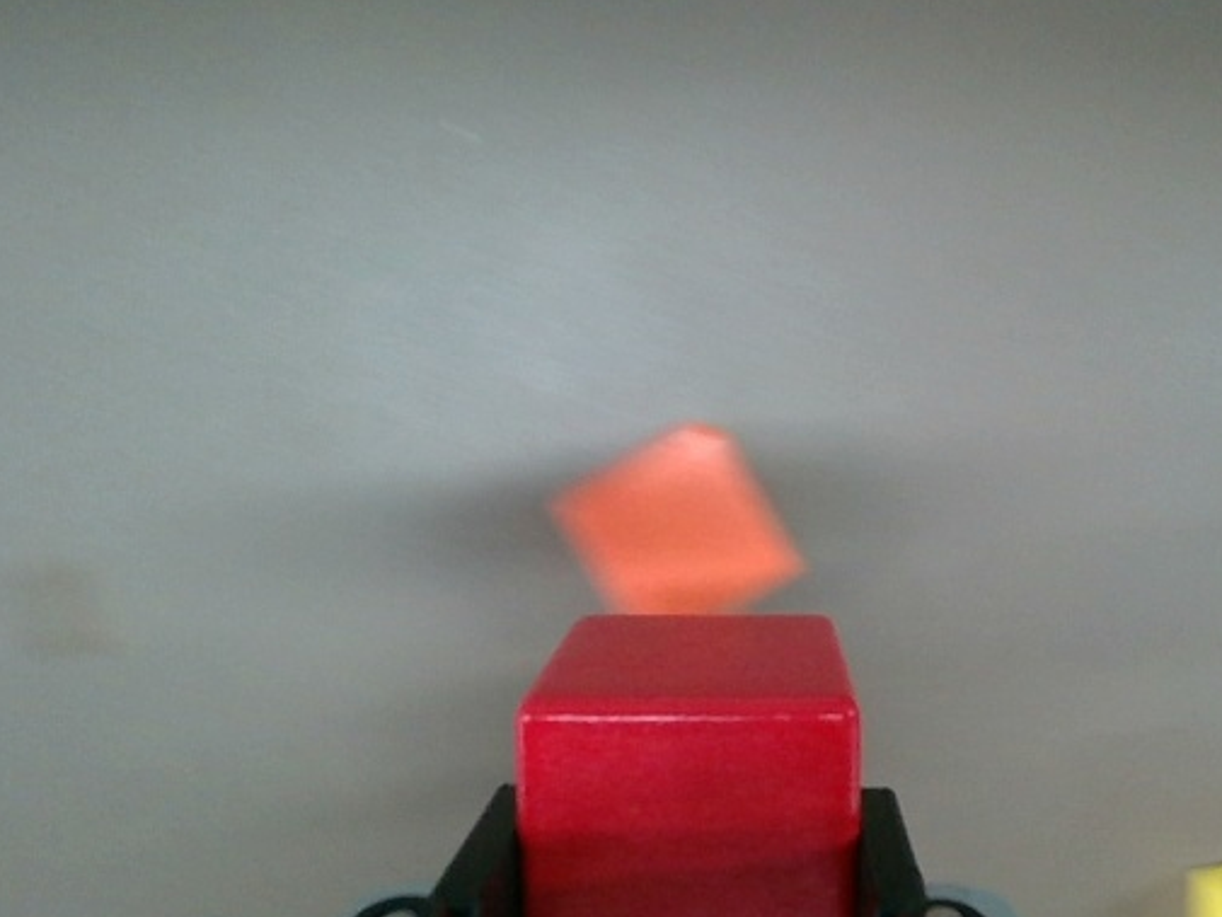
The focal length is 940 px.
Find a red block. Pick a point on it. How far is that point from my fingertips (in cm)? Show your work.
Where the fingertips would meet: pixel (694, 836), depth ≈ 16.4 cm
Red block: pixel (688, 744), depth ≈ 13.8 cm
Forward = object depth − fingertip depth = 13.8 − 16.4 = -2.6 cm
Right of the fingertips ≈ 0.1 cm
Down from the fingertips ≈ -2.4 cm
Total distance = √(forward² + right² + down²) = √((-2.6)² + 0.1² + (-2.4)²) = 3.5 cm
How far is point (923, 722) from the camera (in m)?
0.341
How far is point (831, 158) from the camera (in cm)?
32.0
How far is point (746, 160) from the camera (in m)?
0.315
